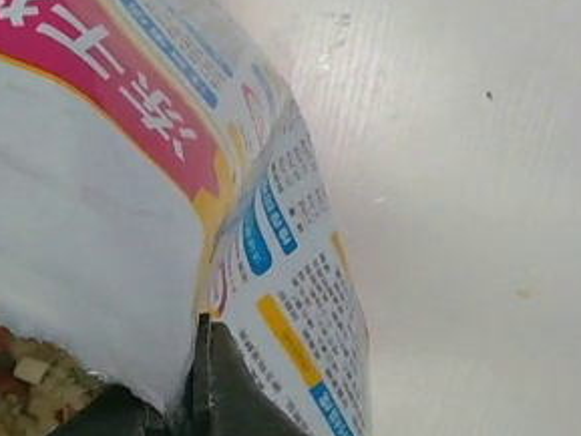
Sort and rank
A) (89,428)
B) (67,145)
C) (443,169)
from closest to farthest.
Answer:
(89,428) < (67,145) < (443,169)

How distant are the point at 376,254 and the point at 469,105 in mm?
93

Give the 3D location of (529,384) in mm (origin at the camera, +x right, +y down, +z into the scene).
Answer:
(135, 95, 457)

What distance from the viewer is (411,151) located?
430 mm

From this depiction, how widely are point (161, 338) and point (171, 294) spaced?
1.1 centimetres

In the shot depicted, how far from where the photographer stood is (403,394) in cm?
44.5

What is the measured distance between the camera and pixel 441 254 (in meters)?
0.44

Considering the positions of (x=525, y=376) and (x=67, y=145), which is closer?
(x=67, y=145)

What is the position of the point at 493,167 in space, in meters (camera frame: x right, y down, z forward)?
(0.109, -0.027, 0.438)

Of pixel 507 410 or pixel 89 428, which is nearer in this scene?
pixel 89 428

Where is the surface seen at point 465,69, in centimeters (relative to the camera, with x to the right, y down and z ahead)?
(9.2, -7.9, 42.9)

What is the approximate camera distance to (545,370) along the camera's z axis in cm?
45.8

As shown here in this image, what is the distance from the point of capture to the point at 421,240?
43.6 centimetres

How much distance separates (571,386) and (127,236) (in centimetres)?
39.4

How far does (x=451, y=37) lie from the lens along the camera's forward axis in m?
0.43

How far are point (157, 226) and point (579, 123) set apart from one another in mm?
361

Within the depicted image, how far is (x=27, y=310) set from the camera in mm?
105

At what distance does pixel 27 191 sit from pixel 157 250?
0.080ft

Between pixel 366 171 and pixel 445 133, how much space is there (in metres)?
0.05

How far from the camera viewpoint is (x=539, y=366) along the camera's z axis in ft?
1.50

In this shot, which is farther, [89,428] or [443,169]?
[443,169]

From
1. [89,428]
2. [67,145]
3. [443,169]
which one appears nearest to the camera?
[89,428]

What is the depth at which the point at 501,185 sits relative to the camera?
0.44 metres
